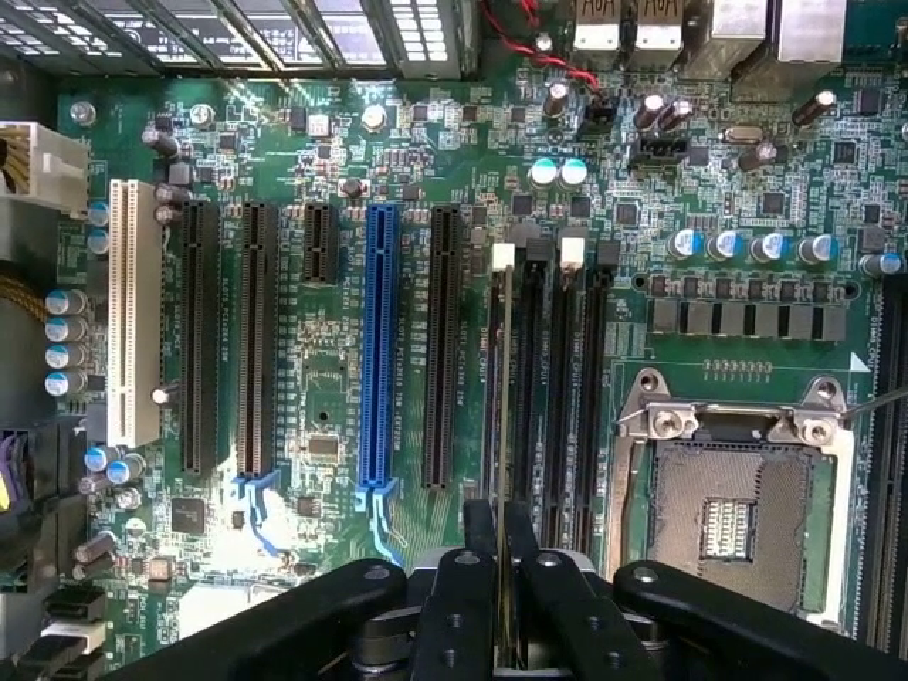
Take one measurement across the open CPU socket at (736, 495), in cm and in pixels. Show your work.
True size ~ 7.6 cm
Edges: (614, 488), (851, 502)
Size in the image = sqrt((851 - 614)**2 + (502 - 488)**2) = 237 px
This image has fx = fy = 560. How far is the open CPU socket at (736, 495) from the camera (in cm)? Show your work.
Depth = focal length * true size / size in the image = 560 * 7.6 / 237 = 18.0 cm
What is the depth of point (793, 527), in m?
0.179
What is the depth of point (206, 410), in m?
0.186
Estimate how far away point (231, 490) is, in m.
0.192
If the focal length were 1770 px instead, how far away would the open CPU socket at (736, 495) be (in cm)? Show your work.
Depth = focal length * true size / size in the image = 1770 * 7.6 / 237 = 56.8 cm
